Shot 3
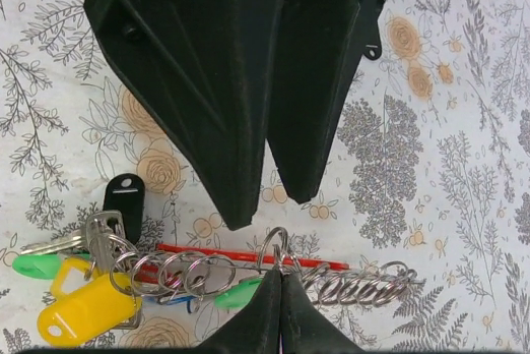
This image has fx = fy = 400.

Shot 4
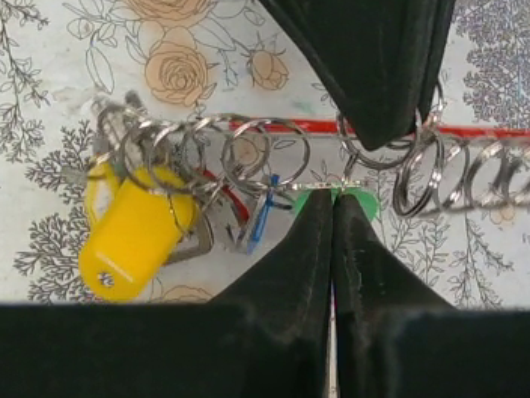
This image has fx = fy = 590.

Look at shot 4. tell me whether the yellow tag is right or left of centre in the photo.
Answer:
Left.
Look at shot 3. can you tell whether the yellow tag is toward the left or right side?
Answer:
Left.
